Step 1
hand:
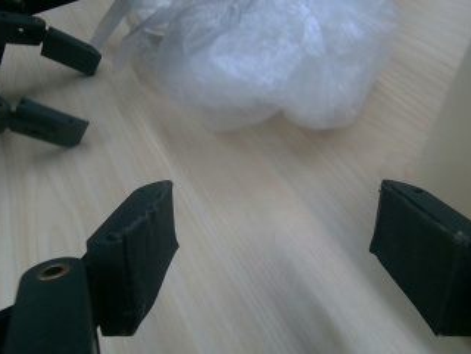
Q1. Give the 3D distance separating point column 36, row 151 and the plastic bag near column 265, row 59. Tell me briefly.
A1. Roughly 7.0 inches in a straight line.

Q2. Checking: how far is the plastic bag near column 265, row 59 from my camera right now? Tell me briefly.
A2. Somewhere near 6.8 inches.

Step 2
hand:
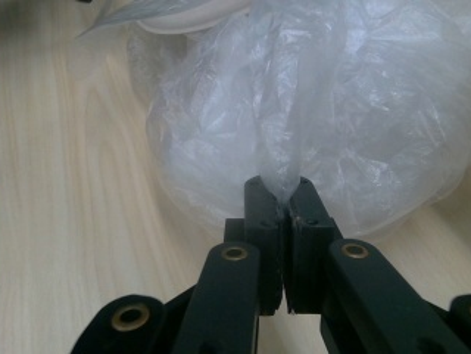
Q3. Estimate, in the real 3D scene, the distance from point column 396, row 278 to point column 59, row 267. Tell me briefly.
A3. Around 5.8 inches, point to point.

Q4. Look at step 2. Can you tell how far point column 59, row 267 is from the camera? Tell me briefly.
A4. I'd say 6.0 inches.

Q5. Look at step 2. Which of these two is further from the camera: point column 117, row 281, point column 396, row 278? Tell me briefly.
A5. Point column 117, row 281 lies farther out.

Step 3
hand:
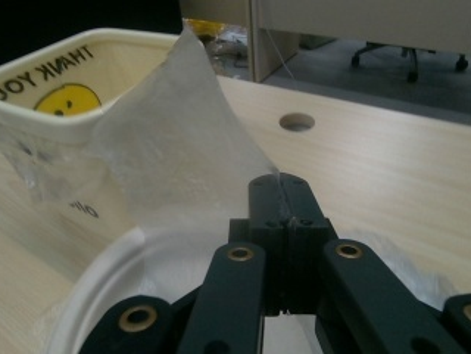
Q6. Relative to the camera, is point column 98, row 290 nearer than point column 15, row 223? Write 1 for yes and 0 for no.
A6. 1

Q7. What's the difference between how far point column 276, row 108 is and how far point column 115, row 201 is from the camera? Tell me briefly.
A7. Roughly 8.5 inches.

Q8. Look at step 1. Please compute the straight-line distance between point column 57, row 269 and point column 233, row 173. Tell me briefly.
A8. Around 5.7 inches, point to point.

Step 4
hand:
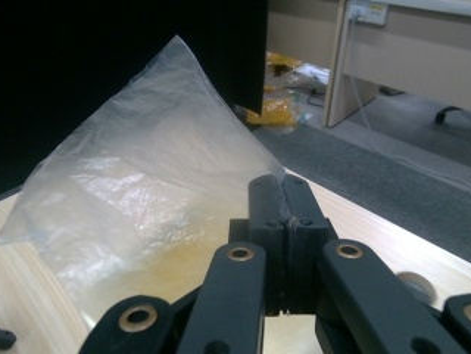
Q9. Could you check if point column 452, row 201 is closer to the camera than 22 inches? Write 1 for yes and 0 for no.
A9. 0

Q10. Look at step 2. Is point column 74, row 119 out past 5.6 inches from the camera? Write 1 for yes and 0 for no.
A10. 1

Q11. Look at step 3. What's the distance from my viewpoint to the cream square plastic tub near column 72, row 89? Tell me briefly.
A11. It's roughly 13.7 inches from the lens.

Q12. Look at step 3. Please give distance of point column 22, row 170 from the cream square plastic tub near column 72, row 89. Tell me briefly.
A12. It comes to 4.7 inches.

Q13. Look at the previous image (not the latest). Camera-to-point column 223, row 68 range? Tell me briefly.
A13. It's roughly 85.0 inches from the lens.

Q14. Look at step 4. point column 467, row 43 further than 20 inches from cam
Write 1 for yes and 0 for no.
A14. 1

